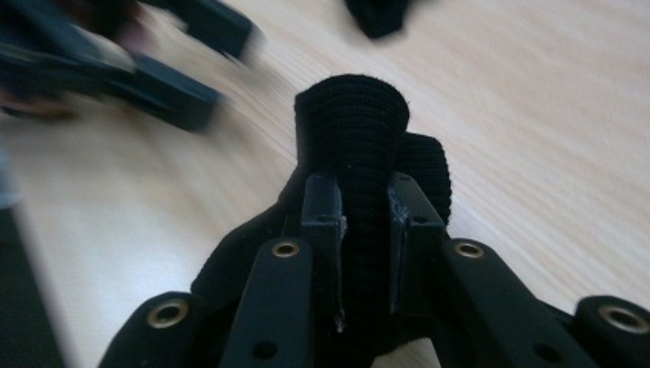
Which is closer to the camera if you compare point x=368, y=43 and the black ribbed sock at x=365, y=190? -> black ribbed sock at x=365, y=190
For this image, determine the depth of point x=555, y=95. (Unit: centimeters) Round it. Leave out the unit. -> 21
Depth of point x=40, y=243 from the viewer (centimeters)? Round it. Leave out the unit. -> 17
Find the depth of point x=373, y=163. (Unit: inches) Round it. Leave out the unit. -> 4
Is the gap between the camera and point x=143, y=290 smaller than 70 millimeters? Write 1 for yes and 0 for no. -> 0
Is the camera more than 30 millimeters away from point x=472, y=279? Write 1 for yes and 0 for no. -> 1
